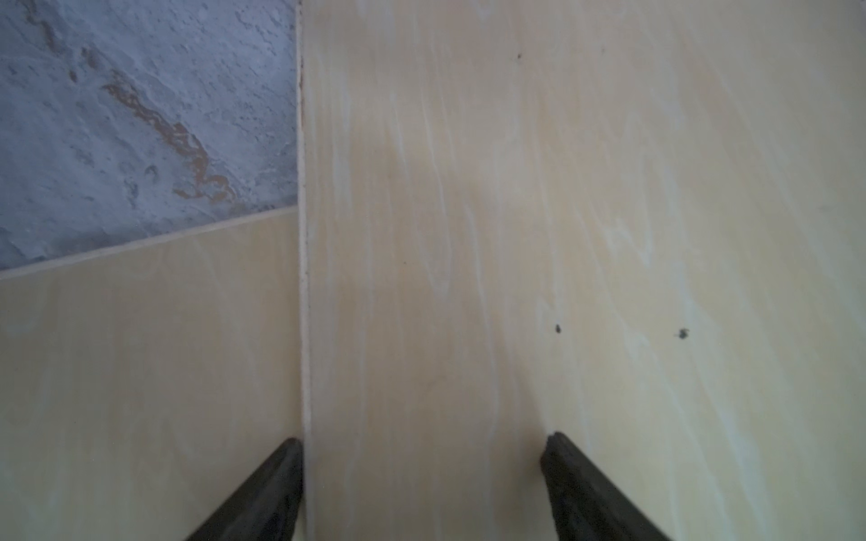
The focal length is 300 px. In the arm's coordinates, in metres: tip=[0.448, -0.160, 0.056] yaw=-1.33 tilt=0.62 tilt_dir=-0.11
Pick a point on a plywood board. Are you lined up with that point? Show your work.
Plywood board: at (584, 179)
Going straight down, the gripper lands at: (425, 448)
Offset right in the picture ≈ 0.058 m
Offset up in the picture ≈ 0.085 m
Picture right, in the arm's axes = (cos(yaw), sin(yaw)) = (cos(-1.33), sin(-1.33)) = (0.238, -0.971)
Picture up, in the arm's axes = (-sin(yaw), cos(yaw)) = (0.971, 0.238)
Move = offset right × picture right + offset up × picture up = 0.058 × (0.238, -0.971) + 0.085 × (0.971, 0.238) = (0.096, -0.036) m
New position = tip + move = (0.448, -0.160) + (0.096, -0.036) = (0.544, -0.196) m
Length of the move = √(0.096² + (-0.036)²) = 0.103 m
Lined up (within 0.02 m)? 0.103 ≥ 0.02, so no
